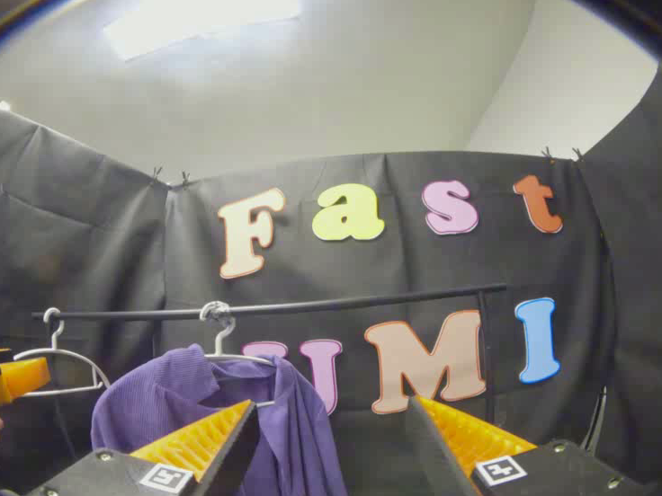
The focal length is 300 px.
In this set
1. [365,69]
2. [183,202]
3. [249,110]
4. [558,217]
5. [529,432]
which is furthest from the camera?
[249,110]

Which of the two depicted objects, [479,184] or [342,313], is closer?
[342,313]

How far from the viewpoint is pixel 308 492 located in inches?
13.11

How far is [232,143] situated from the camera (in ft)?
6.865

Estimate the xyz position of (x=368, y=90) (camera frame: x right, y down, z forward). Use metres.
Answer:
(0.262, -1.286, 1.749)

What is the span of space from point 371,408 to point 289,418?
387mm

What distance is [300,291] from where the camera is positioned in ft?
2.781

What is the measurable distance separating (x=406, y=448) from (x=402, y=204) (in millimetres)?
887

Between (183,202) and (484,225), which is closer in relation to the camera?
(484,225)

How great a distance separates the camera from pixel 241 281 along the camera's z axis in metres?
0.895

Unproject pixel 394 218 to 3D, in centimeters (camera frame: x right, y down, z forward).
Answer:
(20.9, -11.3, 93.3)

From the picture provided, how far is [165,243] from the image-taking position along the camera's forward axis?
0.973 meters

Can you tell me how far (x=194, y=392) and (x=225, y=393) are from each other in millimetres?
83

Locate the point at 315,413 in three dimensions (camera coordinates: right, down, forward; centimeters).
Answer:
(-2.8, 33.7, 43.6)

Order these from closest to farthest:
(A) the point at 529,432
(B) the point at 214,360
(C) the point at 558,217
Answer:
(B) the point at 214,360, (A) the point at 529,432, (C) the point at 558,217

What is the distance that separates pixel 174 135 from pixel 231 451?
2.487 meters

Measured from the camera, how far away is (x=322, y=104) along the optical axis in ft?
6.145

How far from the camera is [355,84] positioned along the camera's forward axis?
1707 mm

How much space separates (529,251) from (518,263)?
0.080 meters

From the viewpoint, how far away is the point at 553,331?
2.190ft

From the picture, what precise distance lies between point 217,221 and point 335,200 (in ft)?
1.467

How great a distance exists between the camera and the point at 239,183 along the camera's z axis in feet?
3.621

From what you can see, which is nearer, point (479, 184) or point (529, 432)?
point (529, 432)
